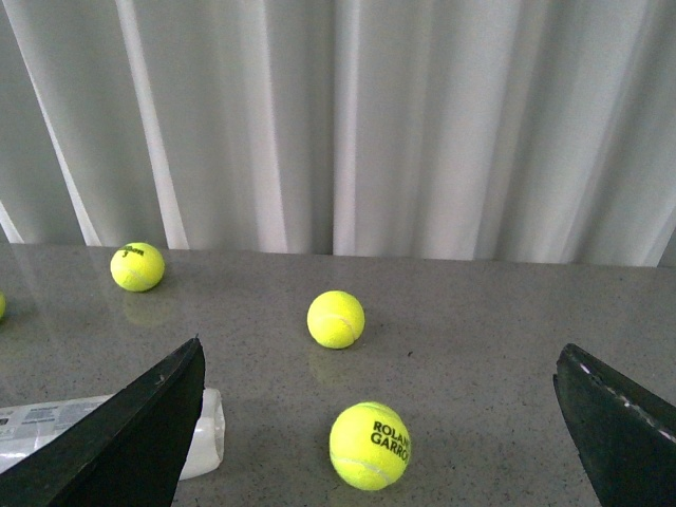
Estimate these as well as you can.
the tennis can @ (208, 433) left-right relation to gripper	left
the tennis can @ (208, 433) vertical offset from gripper line, tool frame	down: 20.8 centimetres
remaining stroke from the fingertips to the tennis can @ (208, 433)	13.5 centimetres
